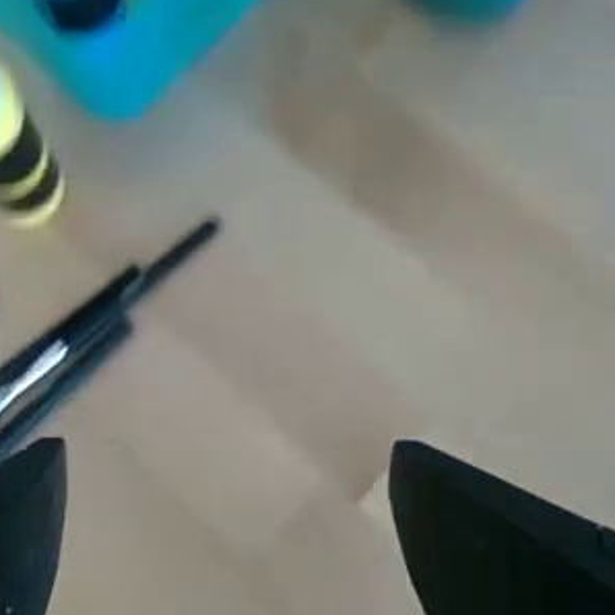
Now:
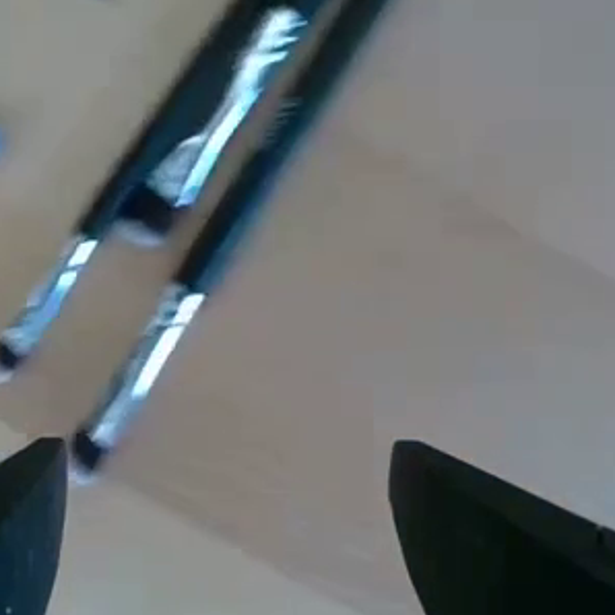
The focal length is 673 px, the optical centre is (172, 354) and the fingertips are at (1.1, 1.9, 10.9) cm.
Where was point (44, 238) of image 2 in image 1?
out of view
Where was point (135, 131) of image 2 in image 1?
out of view
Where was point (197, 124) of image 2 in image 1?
[9, 380]
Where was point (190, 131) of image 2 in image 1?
[6, 382]
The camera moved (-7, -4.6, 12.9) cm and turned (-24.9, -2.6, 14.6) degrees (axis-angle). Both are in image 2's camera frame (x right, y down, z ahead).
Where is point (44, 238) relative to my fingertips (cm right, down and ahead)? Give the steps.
Match in image 1: out of view, so can't triangulate
Depth by eye ~ 14.9 cm
Right of the camera = (x - centre x) * depth / focal length = (44 - 172) * 14.9 / 673 = -2.8 cm
Down from the camera = (y - centre y) * depth / focal length = (238 - 354) * 14.9 / 673 = -2.6 cm
From the fingertips = (right, down, depth) - fingertips = (-2.8, -2.6, 14.9) - (1.1, 1.9, 10.9) = (-3.9, -4.5, 4.0) cm
Would closing now pinch that exact spot? no
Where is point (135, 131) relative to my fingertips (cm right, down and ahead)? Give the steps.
Match in image 1: out of view, so can't triangulate
Depth by eye ~ 14.0 cm
Right of the camera = (x - centre x) * depth / focal length = (135 - 172) * 14.0 / 673 = -0.8 cm
Down from the camera = (y - centre y) * depth / focal length = (131 - 354) * 14.0 / 673 = -4.6 cm
From the fingertips = (right, down, depth) - fingertips = (-0.8, -4.6, 14.0) - (1.1, 1.9, 10.9) = (-1.9, -6.5, 3.1) cm
Would closing now pinch that exact spot? no
